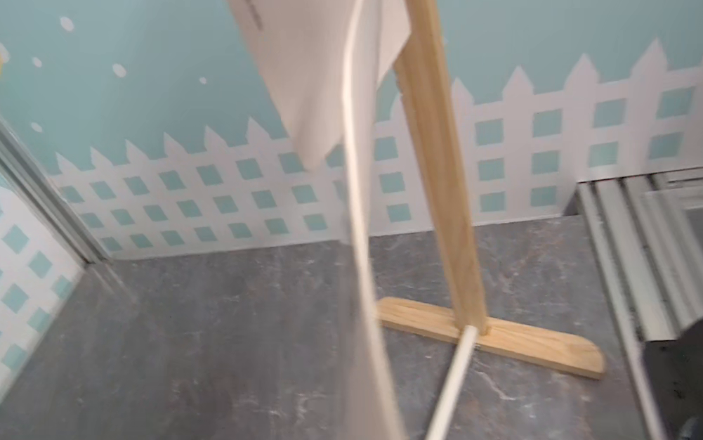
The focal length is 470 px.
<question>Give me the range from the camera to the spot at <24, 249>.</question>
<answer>660 millimeters</answer>
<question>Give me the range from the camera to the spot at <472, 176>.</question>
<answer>584 millimeters</answer>
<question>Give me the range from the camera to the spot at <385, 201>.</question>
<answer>624 millimeters</answer>
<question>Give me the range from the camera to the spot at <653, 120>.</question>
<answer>515 millimeters</answer>
